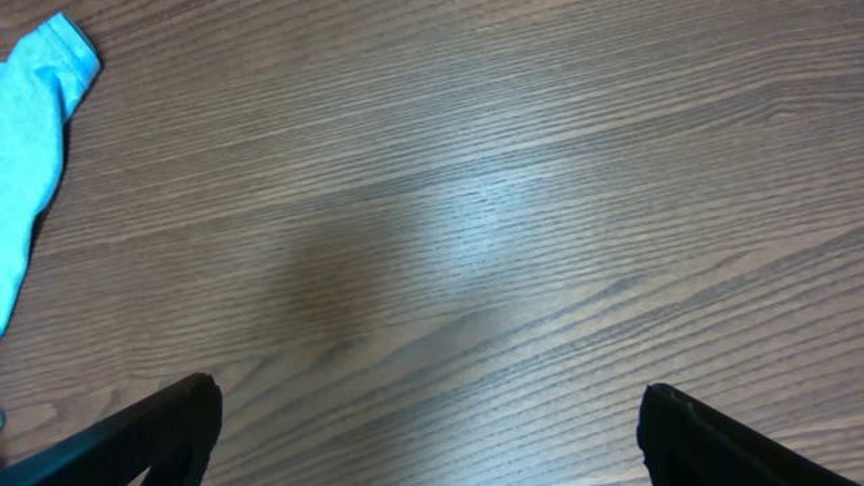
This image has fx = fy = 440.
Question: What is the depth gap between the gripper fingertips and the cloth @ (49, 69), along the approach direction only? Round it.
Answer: approximately 0.20 metres

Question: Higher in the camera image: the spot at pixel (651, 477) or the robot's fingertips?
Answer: the robot's fingertips

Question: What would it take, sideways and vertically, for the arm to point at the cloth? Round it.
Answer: left 0.22 metres; up 0.05 metres

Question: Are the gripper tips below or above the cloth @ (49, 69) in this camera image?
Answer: below

